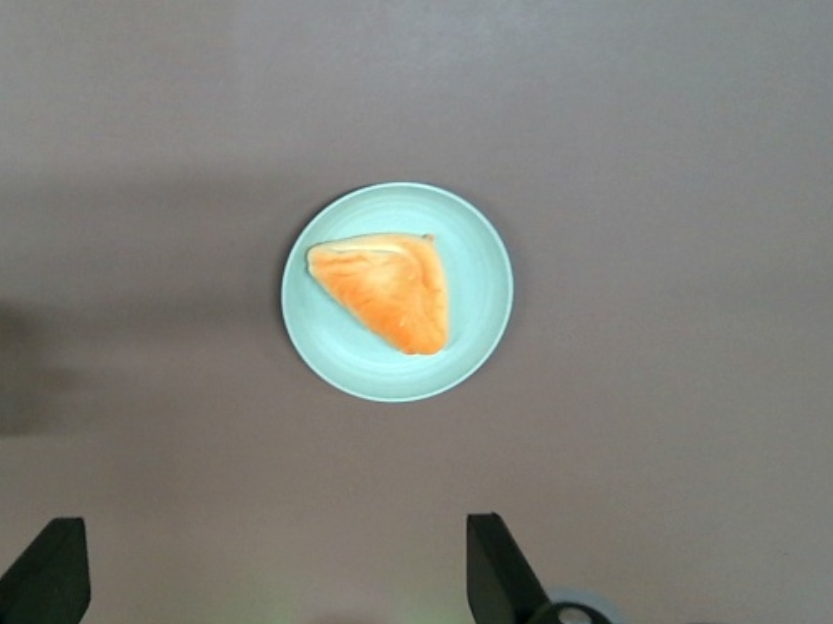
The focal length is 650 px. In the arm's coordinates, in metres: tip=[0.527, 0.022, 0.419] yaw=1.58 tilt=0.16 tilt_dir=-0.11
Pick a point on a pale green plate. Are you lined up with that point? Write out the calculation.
Pale green plate: pixel (340, 350)
Where the gripper would land: (322, 213)
Error right in the image ≈ 0.014 m
Error up in the image ≈ -0.126 m
Image right, in the arm's axes = (cos(yaw), sin(yaw)) = (cos(1.58), sin(1.58)) = (-0.009, 1.000)
Image up, in the arm's axes = (-sin(yaw), cos(yaw)) = (-1.000, -0.009)
Move = error right × image right + error up × image up = 0.014 × (-0.009, 1.000) + (-0.126) × (-1.000, -0.009) = (0.126, 0.015) m
New position = tip + move = (0.527, 0.022) + (0.126, 0.015) = (0.653, 0.037) m
Length of the move = √(0.126² + 0.015²) = 0.127 m
Lined up (within 0.02 m)? 0.127 ≥ 0.02, so no
